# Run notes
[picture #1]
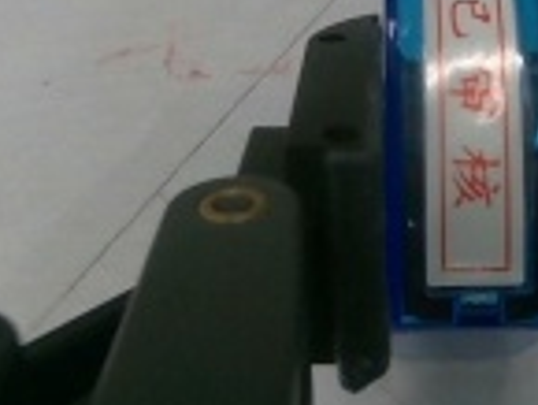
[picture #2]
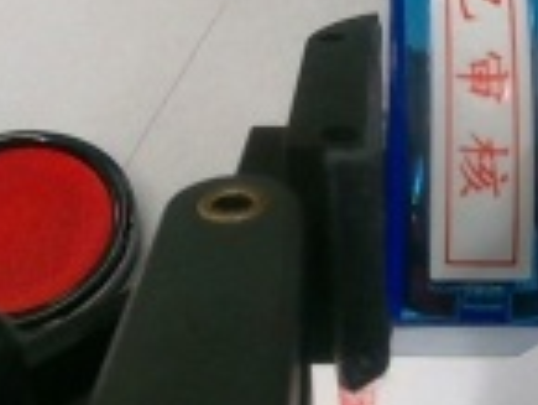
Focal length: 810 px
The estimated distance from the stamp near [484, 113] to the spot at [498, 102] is 0.002 m.
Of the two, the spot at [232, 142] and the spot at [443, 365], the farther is the spot at [232, 142].
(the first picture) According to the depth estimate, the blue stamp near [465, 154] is 0.097 m from the camera.
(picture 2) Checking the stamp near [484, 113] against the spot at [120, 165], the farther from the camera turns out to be the spot at [120, 165].
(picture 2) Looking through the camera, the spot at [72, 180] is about 0.263 m away.
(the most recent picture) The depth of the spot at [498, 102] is 0.096 m.
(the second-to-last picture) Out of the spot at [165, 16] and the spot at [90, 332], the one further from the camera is the spot at [165, 16].
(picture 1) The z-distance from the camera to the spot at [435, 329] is 0.101 m.
